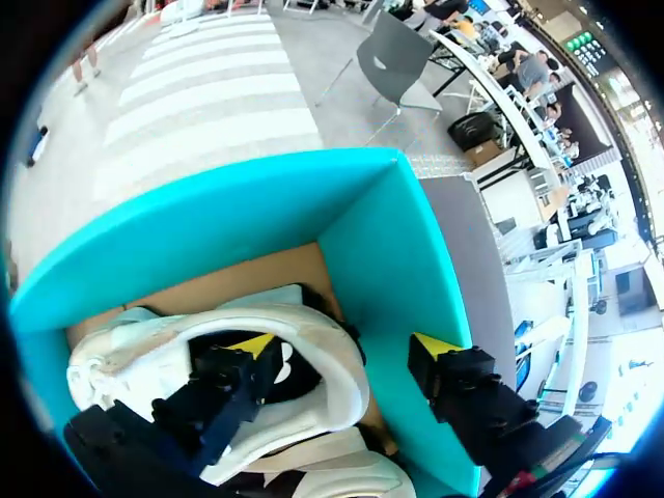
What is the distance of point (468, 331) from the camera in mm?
81

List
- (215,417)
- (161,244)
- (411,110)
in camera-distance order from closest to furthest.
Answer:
1. (215,417)
2. (161,244)
3. (411,110)

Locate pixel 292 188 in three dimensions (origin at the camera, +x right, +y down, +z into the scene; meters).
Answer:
(-0.021, -0.025, 0.079)

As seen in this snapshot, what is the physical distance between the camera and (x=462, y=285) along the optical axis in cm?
28.3

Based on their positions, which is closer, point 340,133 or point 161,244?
point 161,244

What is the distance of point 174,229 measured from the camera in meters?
0.066

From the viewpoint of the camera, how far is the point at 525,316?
1656 mm

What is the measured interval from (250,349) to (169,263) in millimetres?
72

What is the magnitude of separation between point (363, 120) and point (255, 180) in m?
1.555

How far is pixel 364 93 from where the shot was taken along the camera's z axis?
1.393 meters

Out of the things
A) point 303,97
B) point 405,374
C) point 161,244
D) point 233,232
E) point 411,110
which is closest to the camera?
point 161,244

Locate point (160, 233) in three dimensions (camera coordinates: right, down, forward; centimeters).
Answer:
(-7.3, -0.8, 6.3)

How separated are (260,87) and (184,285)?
1.538 meters

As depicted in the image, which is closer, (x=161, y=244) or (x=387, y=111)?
(x=161, y=244)

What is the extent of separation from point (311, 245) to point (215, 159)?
1072mm

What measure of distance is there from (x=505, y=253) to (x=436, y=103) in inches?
58.64

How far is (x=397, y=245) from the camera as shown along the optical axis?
0.101 m

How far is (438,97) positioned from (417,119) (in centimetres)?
81.4

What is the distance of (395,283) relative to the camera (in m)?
0.111

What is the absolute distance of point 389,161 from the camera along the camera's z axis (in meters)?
0.082

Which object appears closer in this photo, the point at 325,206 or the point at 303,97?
the point at 325,206

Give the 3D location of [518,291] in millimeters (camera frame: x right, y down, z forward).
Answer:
(1683, 350, 1639)

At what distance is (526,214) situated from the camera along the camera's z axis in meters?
1.313
